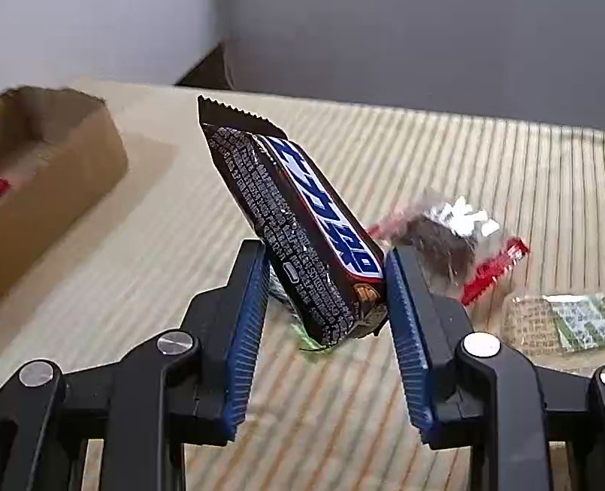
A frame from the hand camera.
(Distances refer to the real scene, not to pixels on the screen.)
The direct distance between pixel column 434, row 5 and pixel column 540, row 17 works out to 18.2 centimeters.
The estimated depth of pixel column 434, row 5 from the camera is 66.1 centimeters.
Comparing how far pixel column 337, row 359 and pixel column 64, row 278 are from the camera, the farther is pixel column 64, row 278.
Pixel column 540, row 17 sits 60.8 centimeters from the camera.
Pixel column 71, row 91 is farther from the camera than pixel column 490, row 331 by 11.0 centimeters.
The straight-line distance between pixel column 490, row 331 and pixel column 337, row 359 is 8.0 centimeters.
